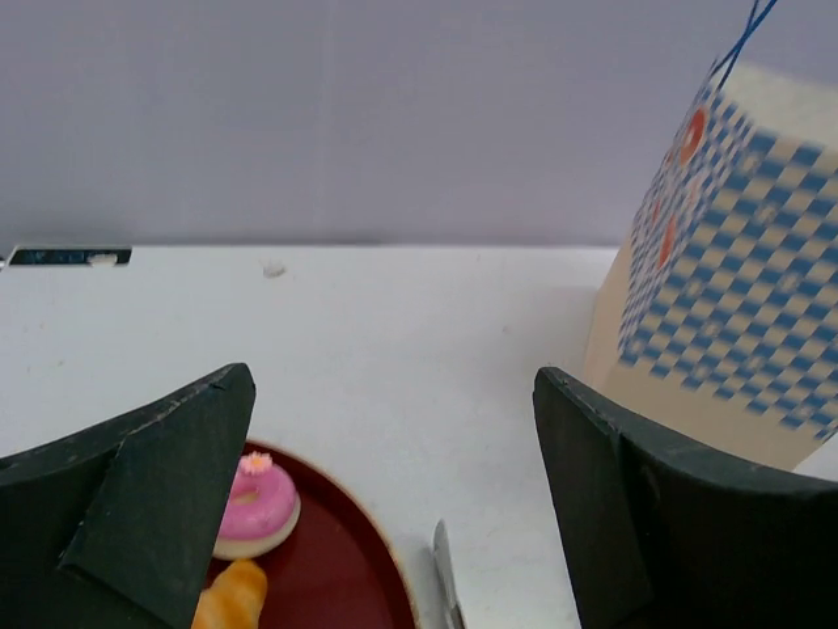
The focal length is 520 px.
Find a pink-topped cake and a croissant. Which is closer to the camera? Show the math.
Pink-topped cake: pixel (259, 518), depth: about 31.5 cm
Croissant: pixel (231, 603), depth: about 27.2 cm
Depths: 27.2 < 31.5
Answer: croissant
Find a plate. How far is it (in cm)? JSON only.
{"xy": [333, 575], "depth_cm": 32.9}
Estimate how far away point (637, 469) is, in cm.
8.1
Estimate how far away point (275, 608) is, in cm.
30.9
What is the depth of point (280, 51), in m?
0.49
